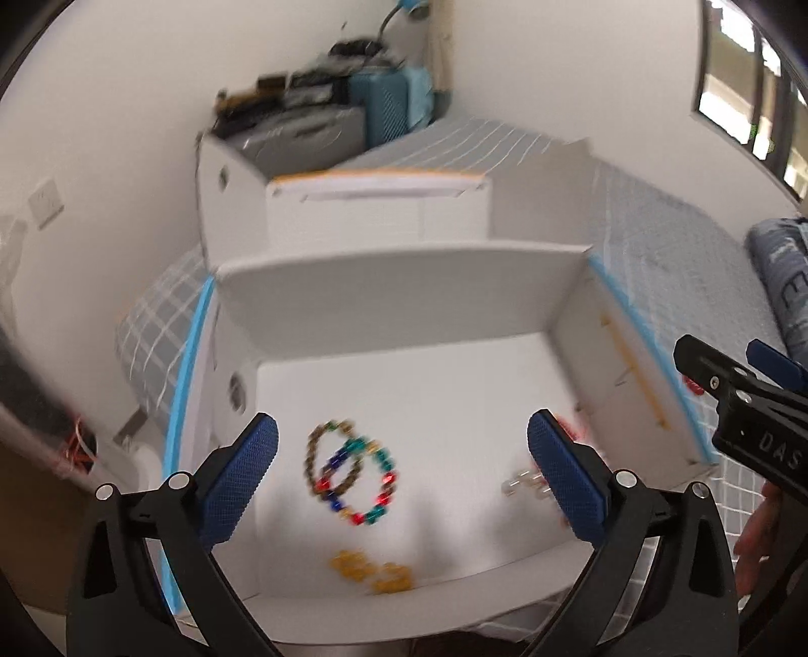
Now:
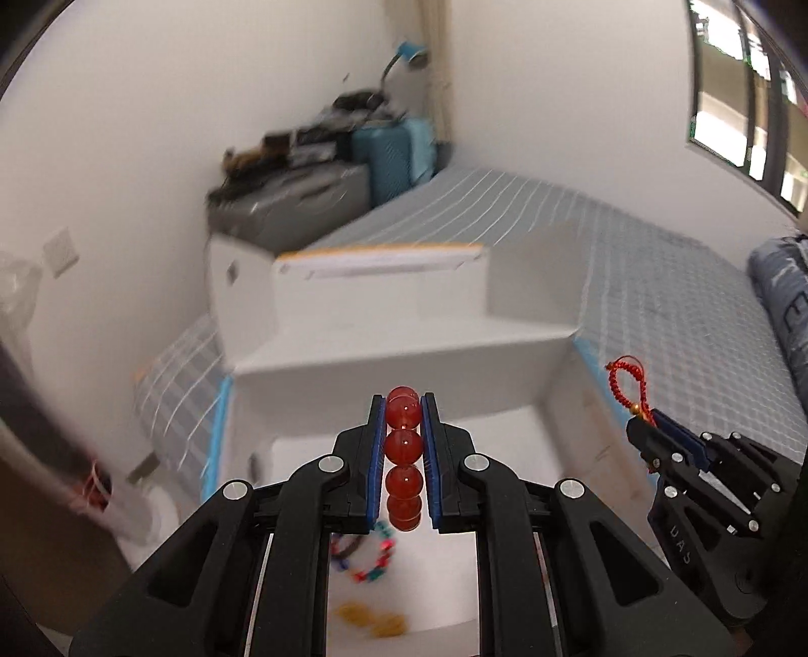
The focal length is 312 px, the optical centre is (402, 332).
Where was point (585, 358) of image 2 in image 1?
[602, 274]
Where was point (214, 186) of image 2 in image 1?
[205, 128]
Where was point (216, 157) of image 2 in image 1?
[209, 101]
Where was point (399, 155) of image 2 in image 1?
[396, 100]
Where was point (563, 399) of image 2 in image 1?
[576, 322]
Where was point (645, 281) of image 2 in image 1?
[645, 235]
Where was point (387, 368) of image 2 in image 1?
[390, 267]
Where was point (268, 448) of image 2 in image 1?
[253, 371]
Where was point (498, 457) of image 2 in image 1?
[508, 383]
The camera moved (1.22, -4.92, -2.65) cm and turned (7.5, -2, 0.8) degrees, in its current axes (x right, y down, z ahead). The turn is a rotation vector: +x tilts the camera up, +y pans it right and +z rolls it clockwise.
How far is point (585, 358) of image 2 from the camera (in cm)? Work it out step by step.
Match in image 1: (602, 274)
Lens distortion: too large to triangulate
Estimated depth ≈ 26.4 cm
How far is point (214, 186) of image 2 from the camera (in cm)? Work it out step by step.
Match in image 1: (205, 128)
Lens distortion: too large to triangulate
Estimated depth ≈ 69.2 cm
